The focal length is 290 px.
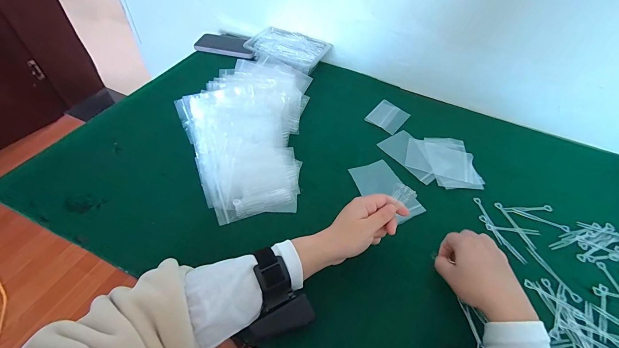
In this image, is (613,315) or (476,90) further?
(476,90)

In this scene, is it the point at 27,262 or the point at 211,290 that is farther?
the point at 27,262

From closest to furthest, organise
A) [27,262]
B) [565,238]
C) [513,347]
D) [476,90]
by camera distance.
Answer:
[513,347], [565,238], [476,90], [27,262]

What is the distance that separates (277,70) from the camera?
586 millimetres

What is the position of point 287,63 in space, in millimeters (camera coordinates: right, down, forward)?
(-48, -240, 628)

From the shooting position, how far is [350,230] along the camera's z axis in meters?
0.358

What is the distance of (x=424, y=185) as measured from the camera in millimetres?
497

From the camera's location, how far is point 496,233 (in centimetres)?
44.5

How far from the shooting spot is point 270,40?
0.670 meters

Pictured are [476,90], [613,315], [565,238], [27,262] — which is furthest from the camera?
[27,262]

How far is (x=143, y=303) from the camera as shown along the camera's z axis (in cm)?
27.2

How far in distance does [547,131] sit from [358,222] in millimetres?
566

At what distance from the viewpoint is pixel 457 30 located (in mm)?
734

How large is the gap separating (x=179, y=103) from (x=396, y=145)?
1.312 ft

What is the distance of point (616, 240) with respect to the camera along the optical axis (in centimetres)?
45.0

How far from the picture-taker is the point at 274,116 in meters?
0.495

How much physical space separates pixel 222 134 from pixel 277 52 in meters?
0.291

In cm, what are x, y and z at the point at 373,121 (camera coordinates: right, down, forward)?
(13.1, -10.7, 59.1)

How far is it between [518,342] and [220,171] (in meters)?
0.409

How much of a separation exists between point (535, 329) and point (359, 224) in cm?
19.6

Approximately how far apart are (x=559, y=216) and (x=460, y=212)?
0.169 metres

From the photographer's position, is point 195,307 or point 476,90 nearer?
point 195,307

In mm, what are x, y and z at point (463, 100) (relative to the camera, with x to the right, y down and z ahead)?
(374, -179, 698)
